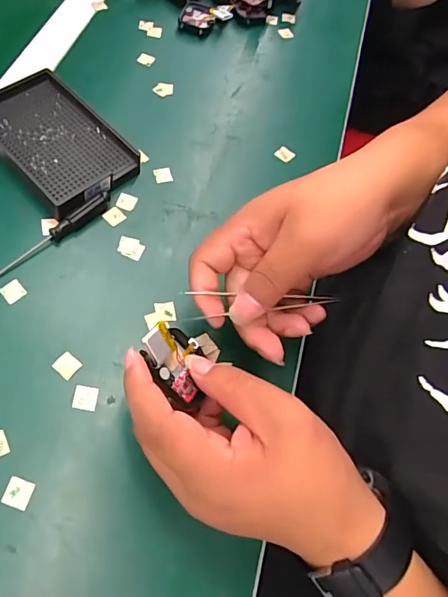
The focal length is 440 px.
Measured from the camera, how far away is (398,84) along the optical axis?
0.81 m

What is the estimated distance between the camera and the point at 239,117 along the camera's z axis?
0.44m

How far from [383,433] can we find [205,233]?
194mm

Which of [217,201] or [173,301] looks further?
[217,201]

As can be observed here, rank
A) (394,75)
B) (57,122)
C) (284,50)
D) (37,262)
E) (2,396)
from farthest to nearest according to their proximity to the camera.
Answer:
1. (394,75)
2. (284,50)
3. (57,122)
4. (37,262)
5. (2,396)

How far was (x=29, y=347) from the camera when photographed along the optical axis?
0.971 feet

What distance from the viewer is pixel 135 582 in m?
0.26

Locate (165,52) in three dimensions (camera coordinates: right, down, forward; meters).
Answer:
(-0.069, -0.272, 0.464)

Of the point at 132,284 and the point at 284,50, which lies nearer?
the point at 132,284

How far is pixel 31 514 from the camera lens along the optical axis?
260 millimetres

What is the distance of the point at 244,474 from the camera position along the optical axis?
225mm

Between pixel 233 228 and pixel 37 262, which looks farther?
pixel 37 262

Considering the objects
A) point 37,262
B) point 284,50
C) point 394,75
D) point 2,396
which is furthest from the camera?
point 394,75

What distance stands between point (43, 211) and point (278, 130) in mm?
244

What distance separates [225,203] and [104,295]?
0.14 metres

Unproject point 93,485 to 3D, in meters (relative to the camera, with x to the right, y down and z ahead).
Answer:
(-0.086, 0.116, 0.277)

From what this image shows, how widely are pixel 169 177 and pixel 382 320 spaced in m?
0.21

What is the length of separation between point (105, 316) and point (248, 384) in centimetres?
12.7

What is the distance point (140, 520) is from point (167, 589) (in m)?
0.04

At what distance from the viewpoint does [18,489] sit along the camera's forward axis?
26.2cm

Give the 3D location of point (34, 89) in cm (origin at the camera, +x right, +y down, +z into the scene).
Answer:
(-18.0, -19.7, 37.6)

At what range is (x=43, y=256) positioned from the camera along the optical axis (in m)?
0.33

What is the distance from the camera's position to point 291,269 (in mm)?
269
